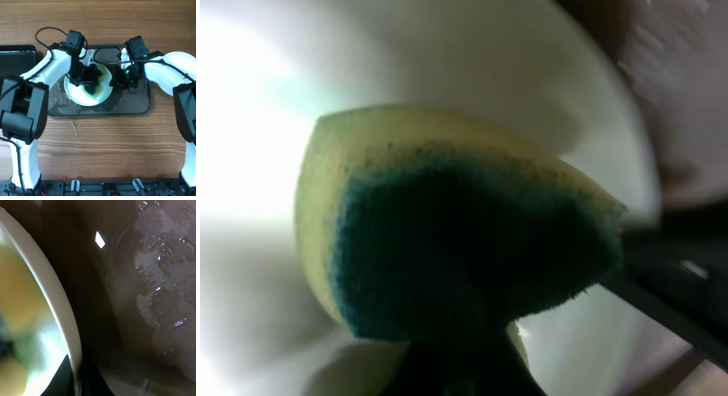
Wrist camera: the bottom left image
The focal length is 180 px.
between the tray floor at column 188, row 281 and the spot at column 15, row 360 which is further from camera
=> the spot at column 15, row 360
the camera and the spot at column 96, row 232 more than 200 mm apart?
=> no
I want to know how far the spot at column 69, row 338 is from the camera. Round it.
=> ~8 cm
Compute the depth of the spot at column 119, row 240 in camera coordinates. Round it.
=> ~7 cm
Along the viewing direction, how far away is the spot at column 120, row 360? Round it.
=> ~9 cm
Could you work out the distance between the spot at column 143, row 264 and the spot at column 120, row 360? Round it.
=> ~5 cm
